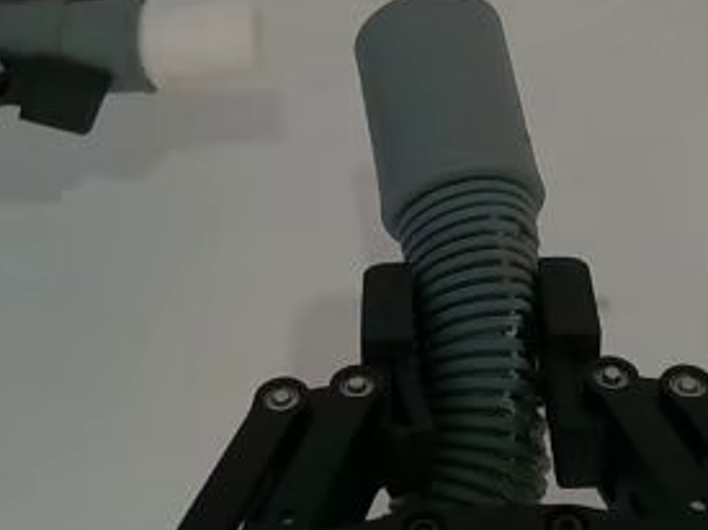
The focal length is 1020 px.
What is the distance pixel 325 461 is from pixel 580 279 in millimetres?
52

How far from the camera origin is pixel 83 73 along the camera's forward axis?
0.23 m

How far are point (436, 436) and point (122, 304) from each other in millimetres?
135

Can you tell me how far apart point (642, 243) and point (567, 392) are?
0.412 ft

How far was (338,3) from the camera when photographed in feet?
1.09

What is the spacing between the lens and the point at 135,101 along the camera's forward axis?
12.32 inches

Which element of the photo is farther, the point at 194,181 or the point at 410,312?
the point at 194,181

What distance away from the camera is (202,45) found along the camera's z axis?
230 mm

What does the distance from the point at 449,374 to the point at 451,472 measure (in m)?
0.02

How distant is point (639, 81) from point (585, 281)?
159 mm

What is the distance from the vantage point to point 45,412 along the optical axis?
256 mm

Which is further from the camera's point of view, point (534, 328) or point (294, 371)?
point (294, 371)

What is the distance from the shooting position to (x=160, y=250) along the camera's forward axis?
0.28 meters

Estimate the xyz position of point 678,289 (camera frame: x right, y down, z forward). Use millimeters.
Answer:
(86, 6, 262)

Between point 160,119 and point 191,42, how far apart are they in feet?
0.27

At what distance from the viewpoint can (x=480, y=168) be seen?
0.571 ft

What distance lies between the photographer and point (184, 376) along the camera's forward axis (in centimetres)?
25.9

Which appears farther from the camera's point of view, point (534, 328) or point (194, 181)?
point (194, 181)

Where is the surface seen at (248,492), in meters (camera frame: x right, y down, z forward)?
(-0.014, 0.031, 0.144)

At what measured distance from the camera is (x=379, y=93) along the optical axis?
0.614ft

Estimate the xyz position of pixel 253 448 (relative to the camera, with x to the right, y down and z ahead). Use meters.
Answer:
(-0.014, 0.026, 0.149)
